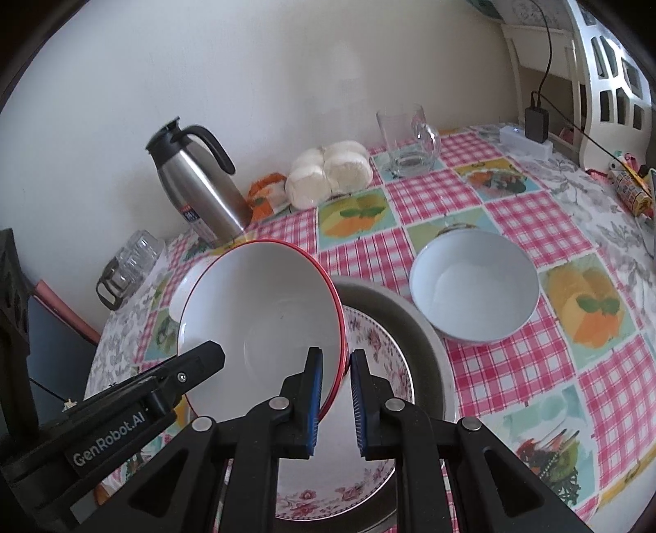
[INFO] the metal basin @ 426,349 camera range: 16 cm
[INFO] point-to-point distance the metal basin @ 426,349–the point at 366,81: 55 cm
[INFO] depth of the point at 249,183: 58 cm
